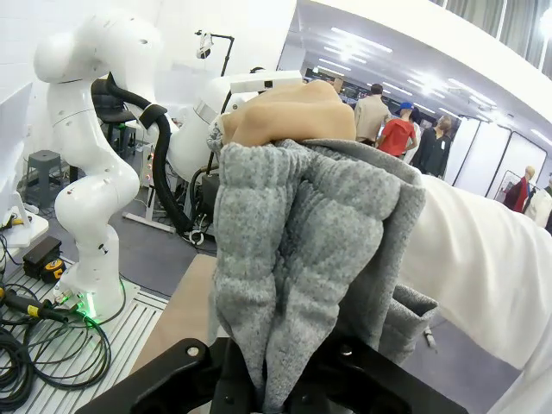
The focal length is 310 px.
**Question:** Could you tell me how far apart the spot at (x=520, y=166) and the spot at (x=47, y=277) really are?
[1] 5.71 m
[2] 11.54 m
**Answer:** 1

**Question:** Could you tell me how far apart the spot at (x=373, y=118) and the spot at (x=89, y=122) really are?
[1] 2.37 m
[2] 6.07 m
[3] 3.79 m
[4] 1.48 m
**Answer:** 3

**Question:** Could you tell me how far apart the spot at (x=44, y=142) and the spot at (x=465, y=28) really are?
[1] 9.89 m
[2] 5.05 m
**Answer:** 2

